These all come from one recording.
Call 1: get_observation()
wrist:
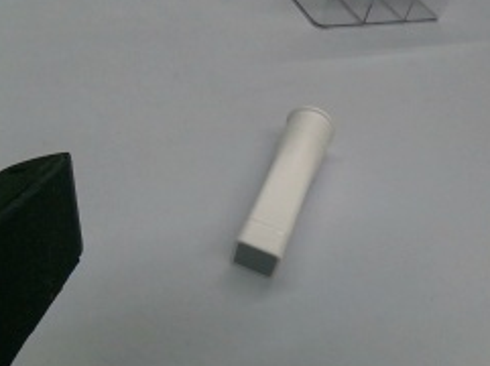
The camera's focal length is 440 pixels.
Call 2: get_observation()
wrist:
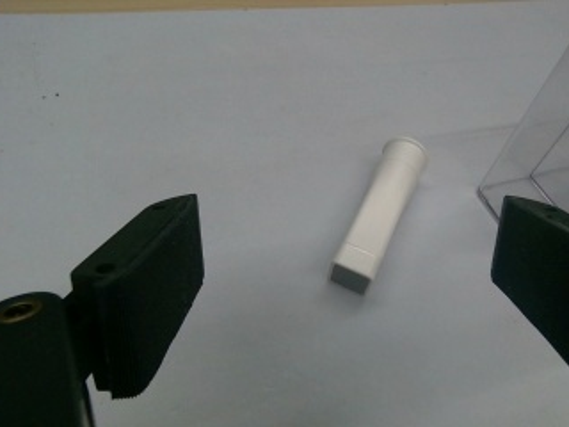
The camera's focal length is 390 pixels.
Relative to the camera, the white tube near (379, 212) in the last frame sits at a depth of 19 cm.
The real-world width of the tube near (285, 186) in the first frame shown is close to 2 cm.
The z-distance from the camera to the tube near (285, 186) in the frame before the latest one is 20 cm.
